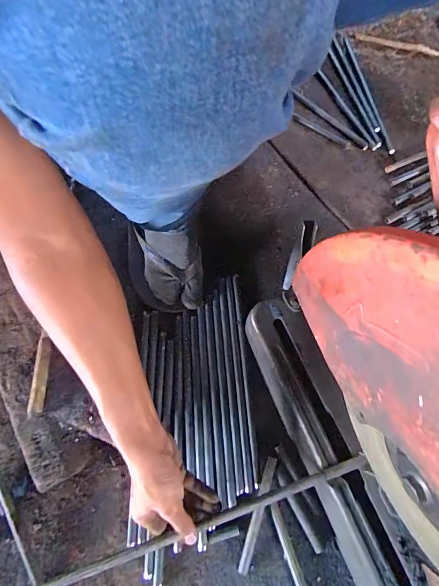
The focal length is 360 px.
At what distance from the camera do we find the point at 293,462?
1.578 feet

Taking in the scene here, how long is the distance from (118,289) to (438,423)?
0.975 ft

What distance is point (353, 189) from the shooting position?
645 mm

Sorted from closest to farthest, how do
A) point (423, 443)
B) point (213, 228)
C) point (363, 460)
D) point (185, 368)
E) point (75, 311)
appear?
1. point (423, 443)
2. point (75, 311)
3. point (363, 460)
4. point (185, 368)
5. point (213, 228)

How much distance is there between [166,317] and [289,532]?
1.109 feet

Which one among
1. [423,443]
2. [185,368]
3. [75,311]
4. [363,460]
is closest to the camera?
[423,443]

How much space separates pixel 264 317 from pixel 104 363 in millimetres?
229

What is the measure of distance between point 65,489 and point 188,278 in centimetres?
33.8

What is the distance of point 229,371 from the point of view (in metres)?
0.531

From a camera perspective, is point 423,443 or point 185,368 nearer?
point 423,443

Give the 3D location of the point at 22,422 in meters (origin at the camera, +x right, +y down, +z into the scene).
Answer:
(-0.255, 0.168, 0.465)

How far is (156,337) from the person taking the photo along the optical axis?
21.58 inches

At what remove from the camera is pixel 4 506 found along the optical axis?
472mm

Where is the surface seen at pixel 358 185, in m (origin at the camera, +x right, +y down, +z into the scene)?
(0.254, -0.196, 0.648)

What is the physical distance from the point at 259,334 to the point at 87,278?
9.70 inches

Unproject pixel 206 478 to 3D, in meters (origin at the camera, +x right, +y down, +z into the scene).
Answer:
(-0.017, 0.249, 0.479)

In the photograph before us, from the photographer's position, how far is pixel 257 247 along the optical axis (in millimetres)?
607

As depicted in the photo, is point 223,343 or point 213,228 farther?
point 213,228

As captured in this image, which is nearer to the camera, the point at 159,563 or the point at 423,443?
the point at 423,443

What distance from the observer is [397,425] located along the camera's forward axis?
0.222 metres

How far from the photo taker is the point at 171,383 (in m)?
0.527

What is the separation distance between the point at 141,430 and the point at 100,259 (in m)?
0.182

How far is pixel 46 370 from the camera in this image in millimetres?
477
